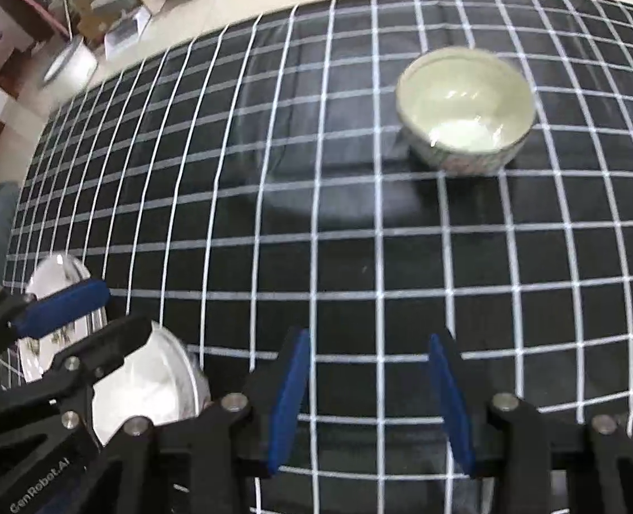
Query: Along the viewing direction, how far away is the plain white plate seen at [148, 395]?
(A) 26 centimeters (B) 56 centimeters
Result: (A) 26 centimeters
Query: Estimate how far from the lens pixel [596, 14] is.
(A) 14 centimeters (B) 24 centimeters
Result: (B) 24 centimeters
Query: Quick one: depth of pixel [347, 267]?
(A) 13 centimeters (B) 38 centimeters (C) 26 centimeters (D) 18 centimeters
Result: (C) 26 centimeters
Query: how about pixel [179, 355], is it farther than 30 centimeters from the camera
(A) Yes (B) No
Result: (B) No
Query: Which is nearer in depth, pixel [309, 88] or pixel [261, 401]?
(A) pixel [261, 401] (B) pixel [309, 88]
Result: (A) pixel [261, 401]
Query: How far from the camera would you say pixel [331, 137] is?
(A) 63 centimeters (B) 136 centimeters (C) 293 centimeters (D) 30 centimeters
Result: (D) 30 centimeters
Query: the depth at pixel [297, 153]?
(A) 146 centimeters (B) 86 centimeters (C) 30 centimeters (D) 51 centimeters
Result: (C) 30 centimeters
Query: How far is the plain white plate seen at [148, 395] from pixel [297, 153]?
(A) 25 centimeters (B) 16 centimeters (C) 10 centimeters (D) 7 centimeters
Result: (A) 25 centimeters
